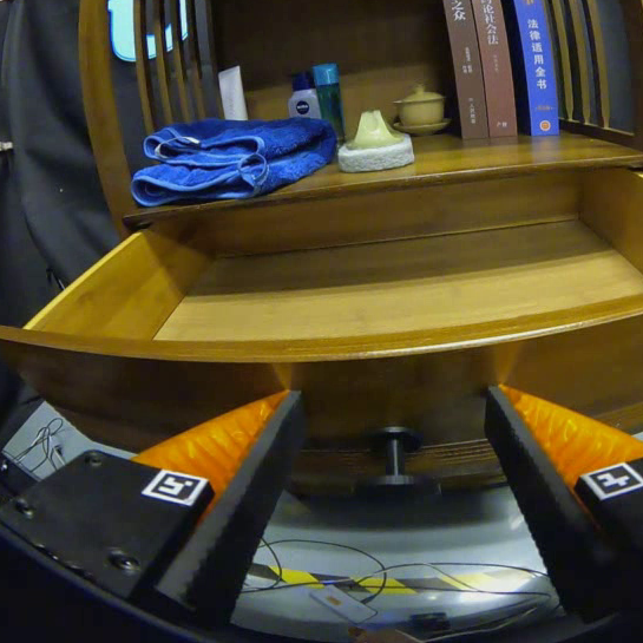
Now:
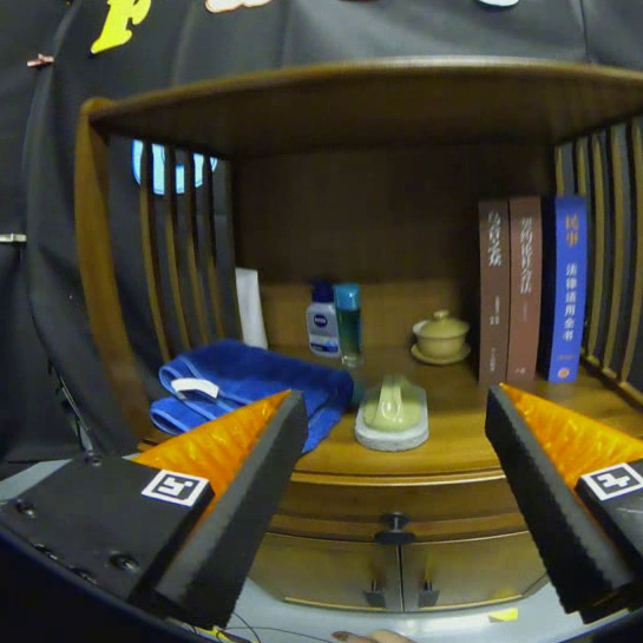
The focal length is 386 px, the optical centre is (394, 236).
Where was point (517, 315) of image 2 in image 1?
[489, 66]
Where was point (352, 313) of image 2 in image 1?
[331, 88]
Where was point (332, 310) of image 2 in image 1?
[313, 95]
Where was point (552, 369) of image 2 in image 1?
[533, 122]
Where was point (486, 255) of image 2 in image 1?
[451, 13]
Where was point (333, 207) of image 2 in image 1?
[307, 15]
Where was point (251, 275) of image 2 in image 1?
[234, 72]
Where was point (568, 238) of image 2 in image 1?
out of view
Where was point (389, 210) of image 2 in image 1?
[360, 11]
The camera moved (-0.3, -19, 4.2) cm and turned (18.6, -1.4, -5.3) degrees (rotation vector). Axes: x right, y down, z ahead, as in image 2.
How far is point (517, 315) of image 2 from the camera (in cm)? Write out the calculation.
Same point in image 1: (489, 66)
Lens distortion: too large to triangulate
Depth by eye ≈ 44.5 cm
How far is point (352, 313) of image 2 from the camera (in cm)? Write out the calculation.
Same point in image 1: (331, 88)
Lens distortion: too large to triangulate
Depth by eye ≈ 52.7 cm
